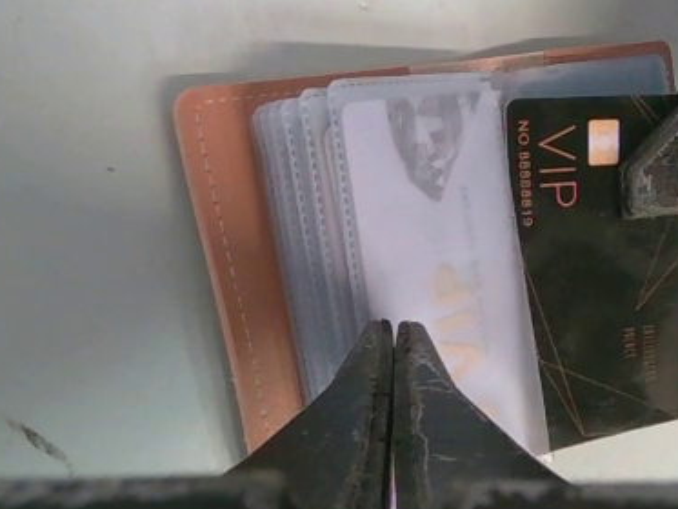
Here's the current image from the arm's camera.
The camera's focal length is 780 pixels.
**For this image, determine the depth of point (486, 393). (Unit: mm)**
175mm

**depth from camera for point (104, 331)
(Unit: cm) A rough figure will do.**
14cm

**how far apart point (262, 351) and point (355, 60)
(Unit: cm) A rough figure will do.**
7cm

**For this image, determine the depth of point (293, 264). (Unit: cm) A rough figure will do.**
15cm

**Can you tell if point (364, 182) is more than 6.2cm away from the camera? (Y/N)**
Y

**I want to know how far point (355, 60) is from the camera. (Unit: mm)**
172mm

